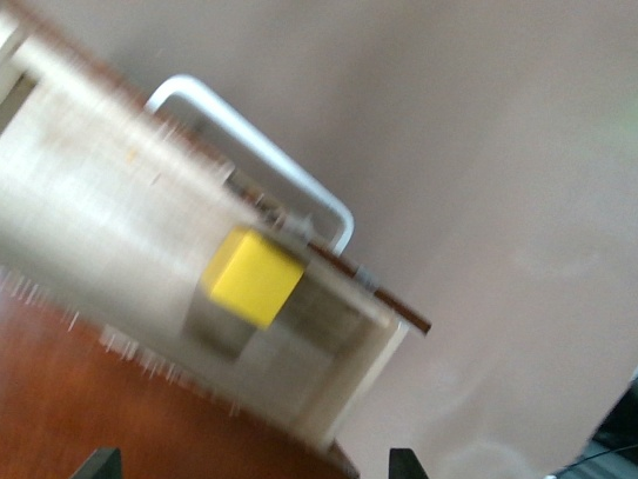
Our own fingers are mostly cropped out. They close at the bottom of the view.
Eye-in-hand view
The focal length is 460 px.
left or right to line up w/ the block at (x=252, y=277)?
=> left
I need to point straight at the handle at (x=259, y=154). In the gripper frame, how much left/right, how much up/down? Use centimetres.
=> Move 0.9 centimetres left and 14.6 centimetres up.
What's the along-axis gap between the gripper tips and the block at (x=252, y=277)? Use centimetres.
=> 15.2 centimetres.
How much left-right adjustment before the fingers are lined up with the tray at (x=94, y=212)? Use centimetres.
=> Approximately 12.2 centimetres left.
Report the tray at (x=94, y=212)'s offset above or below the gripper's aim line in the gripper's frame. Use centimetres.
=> The gripper should go 10.1 centimetres up.
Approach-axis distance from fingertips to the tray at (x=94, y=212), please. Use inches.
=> Looks like 6.3 inches.
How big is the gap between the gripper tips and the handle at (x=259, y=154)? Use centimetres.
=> Looks like 24.3 centimetres.
